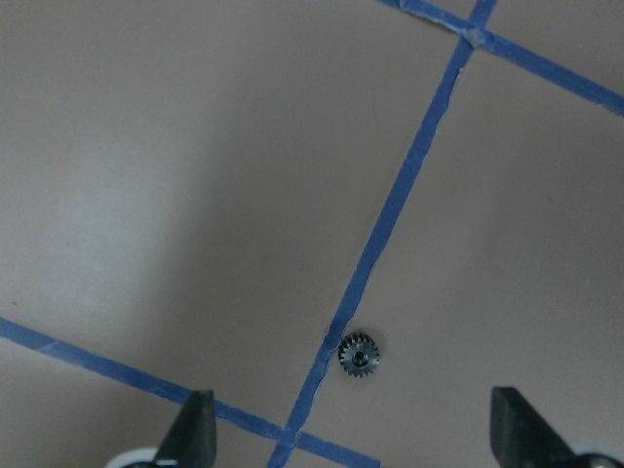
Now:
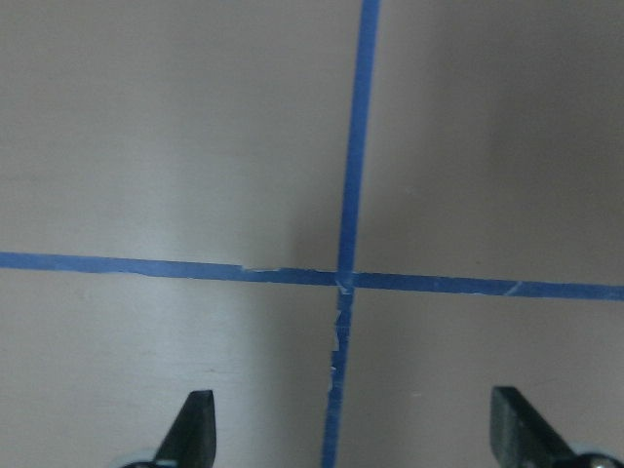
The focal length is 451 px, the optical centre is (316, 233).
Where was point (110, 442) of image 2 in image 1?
out of view
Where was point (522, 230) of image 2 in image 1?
[124, 302]
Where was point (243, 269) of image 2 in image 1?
out of view
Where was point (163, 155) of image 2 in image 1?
out of view
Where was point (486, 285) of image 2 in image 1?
[69, 351]
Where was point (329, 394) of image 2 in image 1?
out of view
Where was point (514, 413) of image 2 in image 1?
on the gripper
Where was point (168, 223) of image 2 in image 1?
out of view
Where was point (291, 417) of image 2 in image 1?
out of view
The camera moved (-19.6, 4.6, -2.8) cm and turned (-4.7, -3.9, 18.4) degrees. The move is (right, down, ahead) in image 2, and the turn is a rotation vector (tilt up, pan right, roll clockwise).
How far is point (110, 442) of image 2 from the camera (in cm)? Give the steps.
Match in image 1: out of view, so can't triangulate
Depth by eye ≈ 29.0 cm
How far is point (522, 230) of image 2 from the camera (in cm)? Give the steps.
Match in image 1: (124, 302)
Lens distortion: small
Without the rotation = (124, 302) rotated by (4.7, 3.9, -18.4) degrees = (185, 314)
Shift in x = 185 − 522 = -337 px
Pixels from centre = 185 − 316 = -131 px
Depth = (focal length × move right − pixels from centre × move ahead) ÷ shift = (451 × (-19.6) − (-131) × (-2.8)) ÷ (-337) = (-8839.6 − 366.8) ÷ (-337) = -9206.4 ÷ (-337) = 27.3 cm
